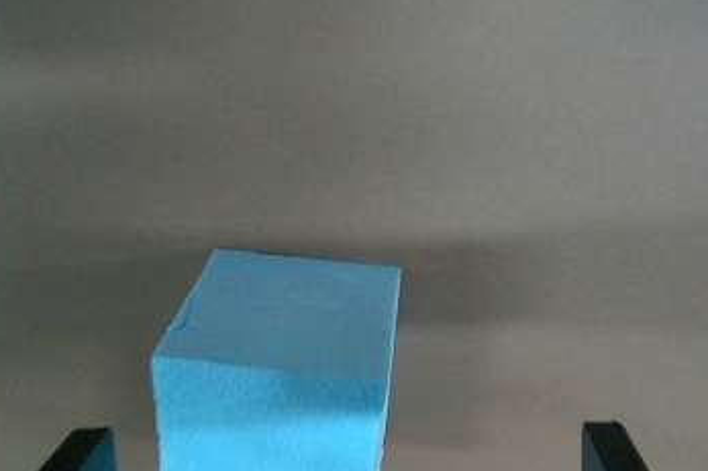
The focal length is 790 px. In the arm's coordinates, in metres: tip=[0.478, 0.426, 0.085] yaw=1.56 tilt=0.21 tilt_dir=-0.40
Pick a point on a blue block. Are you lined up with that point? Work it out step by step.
Blue block: at (272, 363)
Going straight down, the gripper lands at: (367, 357)
Offset right in the picture: about -0.022 m
Offset up in the picture: about 0.001 m
Picture right, in the arm's axes = (cos(yaw), sin(yaw)) = (cos(1.56), sin(1.56)) = (0.011, 1.000)
Picture up, in the arm's axes = (-sin(yaw), cos(yaw)) = (-1.000, 0.011)
Move = offset right * picture right + offset up * picture up = -0.022 * (0.011, 1.000) + 0.001 * (-1.000, 0.011) = (-0.001, -0.022) m
Target = tip + move = (0.478, 0.426) + (-0.001, -0.022) = (0.477, 0.404) m
Length of the move = sqrt((-0.001)^2 + (-0.022)^2) = 0.022 m
Lined up (within 0.02 m)? 0.022 >= 0.02, so no
